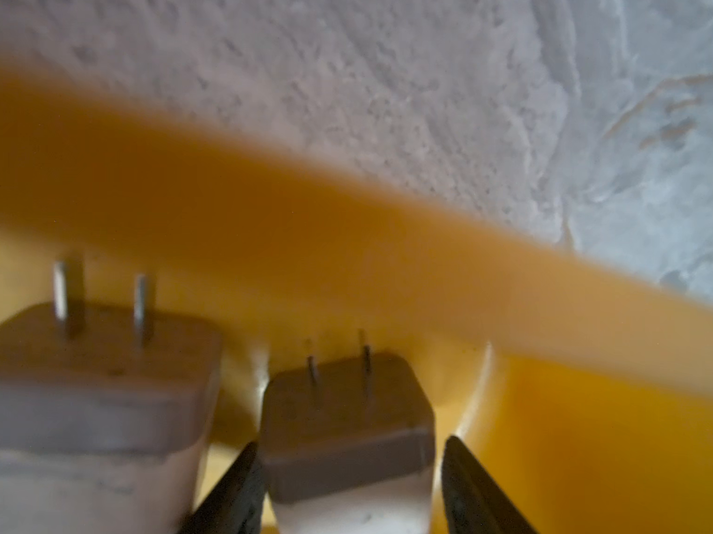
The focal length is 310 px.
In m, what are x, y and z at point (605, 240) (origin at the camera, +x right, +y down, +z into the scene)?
(0.075, -0.008, 0.095)

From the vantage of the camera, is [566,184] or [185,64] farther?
[566,184]

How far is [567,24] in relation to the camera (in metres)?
0.07

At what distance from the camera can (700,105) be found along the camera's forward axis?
86 mm

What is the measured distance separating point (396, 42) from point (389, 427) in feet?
0.26

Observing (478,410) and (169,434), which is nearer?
(169,434)

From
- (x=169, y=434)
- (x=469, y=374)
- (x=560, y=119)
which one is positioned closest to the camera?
(x=169, y=434)

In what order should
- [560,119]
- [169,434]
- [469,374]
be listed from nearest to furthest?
[169,434], [560,119], [469,374]

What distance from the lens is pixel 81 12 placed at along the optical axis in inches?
2.20

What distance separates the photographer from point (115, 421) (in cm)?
5.6

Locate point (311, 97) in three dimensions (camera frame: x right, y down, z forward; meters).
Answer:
(-0.010, -0.034, 0.067)

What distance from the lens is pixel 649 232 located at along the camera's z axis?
98 millimetres

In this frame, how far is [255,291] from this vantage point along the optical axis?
7.8 cm

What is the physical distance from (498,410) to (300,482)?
0.07 metres

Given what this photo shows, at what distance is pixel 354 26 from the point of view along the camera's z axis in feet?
0.21

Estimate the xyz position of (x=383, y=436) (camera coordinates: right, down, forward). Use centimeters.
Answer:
(0.6, 3.6, 7.0)

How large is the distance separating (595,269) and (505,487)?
68mm

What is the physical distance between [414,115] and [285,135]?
0.03 metres

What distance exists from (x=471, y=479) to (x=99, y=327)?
0.09 m

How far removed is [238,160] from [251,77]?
1.6cm

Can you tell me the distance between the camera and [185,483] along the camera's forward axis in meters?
0.07

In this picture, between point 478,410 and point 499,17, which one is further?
point 478,410

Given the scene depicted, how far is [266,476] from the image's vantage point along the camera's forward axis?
0.07 m
